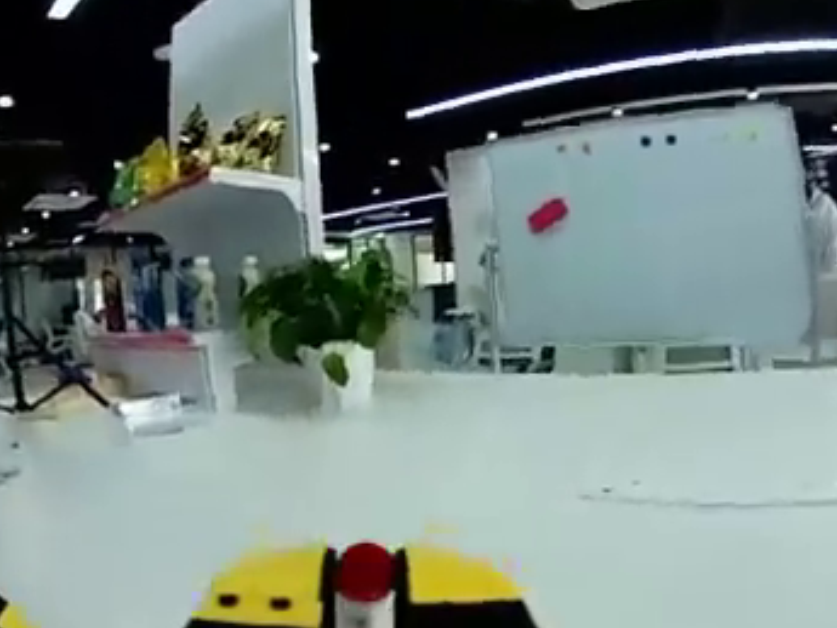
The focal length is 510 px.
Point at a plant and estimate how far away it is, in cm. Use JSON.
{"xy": [311, 301], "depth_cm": 96.4}
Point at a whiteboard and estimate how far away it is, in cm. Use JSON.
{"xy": [678, 241], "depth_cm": 111.5}
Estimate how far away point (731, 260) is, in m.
1.03
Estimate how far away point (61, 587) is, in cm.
34.8
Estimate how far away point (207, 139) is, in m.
1.14
